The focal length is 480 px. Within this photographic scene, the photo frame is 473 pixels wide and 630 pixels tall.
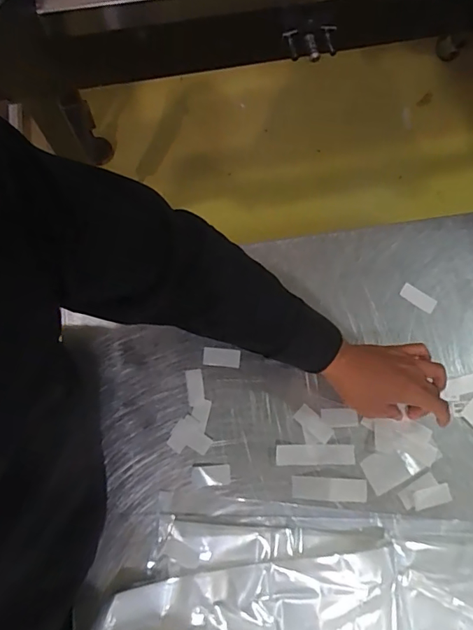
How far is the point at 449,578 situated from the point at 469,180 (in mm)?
1486

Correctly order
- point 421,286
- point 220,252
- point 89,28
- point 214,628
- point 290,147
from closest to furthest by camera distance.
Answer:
point 220,252 → point 214,628 → point 421,286 → point 89,28 → point 290,147

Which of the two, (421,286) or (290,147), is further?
(290,147)

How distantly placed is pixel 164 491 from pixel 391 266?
15.36 inches

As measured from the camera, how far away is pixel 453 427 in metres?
0.577

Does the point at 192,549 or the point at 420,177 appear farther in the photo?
the point at 420,177

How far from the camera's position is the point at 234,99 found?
1.548 metres

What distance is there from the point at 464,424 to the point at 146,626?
411mm

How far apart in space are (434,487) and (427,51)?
1635 millimetres

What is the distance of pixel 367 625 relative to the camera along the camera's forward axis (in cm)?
51.2

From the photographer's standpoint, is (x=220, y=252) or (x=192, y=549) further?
(x=192, y=549)

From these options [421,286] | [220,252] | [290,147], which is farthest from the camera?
[290,147]

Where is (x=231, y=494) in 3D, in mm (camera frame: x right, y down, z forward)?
(-4, 199, 557)

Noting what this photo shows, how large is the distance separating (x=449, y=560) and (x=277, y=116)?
4.540ft

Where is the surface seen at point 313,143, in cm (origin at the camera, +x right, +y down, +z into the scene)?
(26.5, -59.3, 160.3)

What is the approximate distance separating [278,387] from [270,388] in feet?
0.034

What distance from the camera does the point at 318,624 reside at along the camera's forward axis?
0.515 meters

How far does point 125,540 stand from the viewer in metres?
0.549

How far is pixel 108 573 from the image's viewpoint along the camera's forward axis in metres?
0.542

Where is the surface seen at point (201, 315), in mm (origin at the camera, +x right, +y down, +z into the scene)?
(-33, -1, 450)

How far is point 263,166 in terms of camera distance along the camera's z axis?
5.222ft

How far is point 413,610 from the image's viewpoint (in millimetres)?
528

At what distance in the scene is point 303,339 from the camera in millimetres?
455
